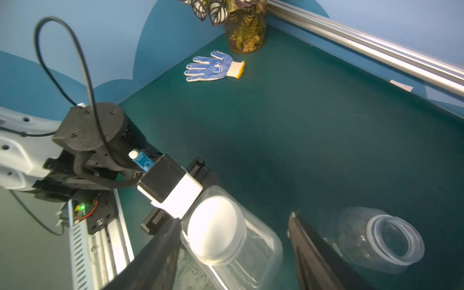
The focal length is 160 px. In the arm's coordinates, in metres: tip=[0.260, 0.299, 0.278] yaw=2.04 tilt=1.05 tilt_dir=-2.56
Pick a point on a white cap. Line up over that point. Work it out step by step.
White cap: pixel (216, 230)
Where the gripper would land: (235, 230)
Gap right in the image ≈ -0.013 m
Gap up in the image ≈ 0.000 m
Image right, in the arm's axes = (cos(yaw), sin(yaw)) = (cos(2.04), sin(2.04)) = (-0.452, 0.892)
Image up, in the arm's axes = (-sin(yaw), cos(yaw)) = (-0.892, -0.452)
Move = gap right × image right + gap up × image up = -0.013 × (-0.452, 0.892) + 0.000 × (-0.892, -0.452) = (0.006, -0.012) m
Goal = tip + move = (0.260, 0.299) + (0.006, -0.012) = (0.266, 0.287) m
Length of the move = √(0.006² + (-0.012)²) = 0.013 m
Lined up to begin with (within 0.02 m)? 0.013 < 0.02, so yes
